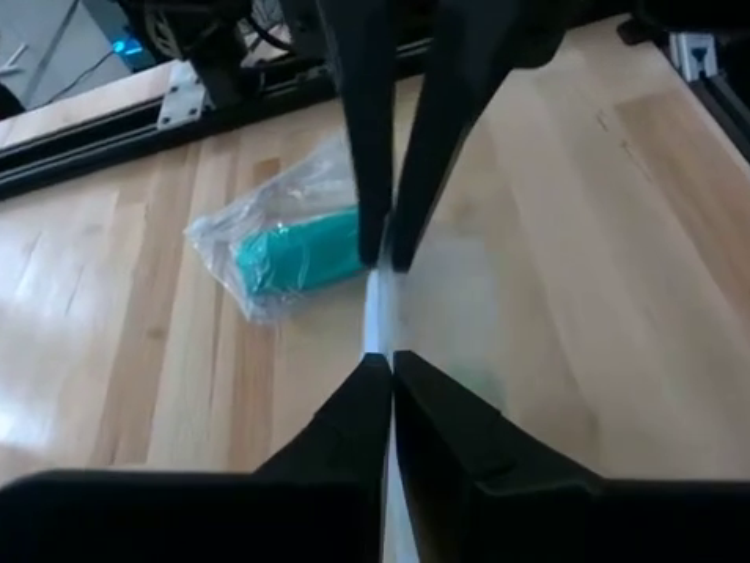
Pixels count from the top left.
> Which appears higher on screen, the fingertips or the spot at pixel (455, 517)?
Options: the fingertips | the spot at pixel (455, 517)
the fingertips
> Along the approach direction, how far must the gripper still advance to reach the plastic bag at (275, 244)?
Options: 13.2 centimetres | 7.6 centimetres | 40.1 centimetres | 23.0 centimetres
23.0 centimetres
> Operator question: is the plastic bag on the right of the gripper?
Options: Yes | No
No
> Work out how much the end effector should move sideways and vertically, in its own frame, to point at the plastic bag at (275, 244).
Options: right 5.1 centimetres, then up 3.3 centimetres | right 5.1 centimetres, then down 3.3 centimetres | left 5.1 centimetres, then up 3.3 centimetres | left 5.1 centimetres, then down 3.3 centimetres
left 5.1 centimetres, then down 3.3 centimetres
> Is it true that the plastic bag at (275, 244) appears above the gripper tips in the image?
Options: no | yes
yes
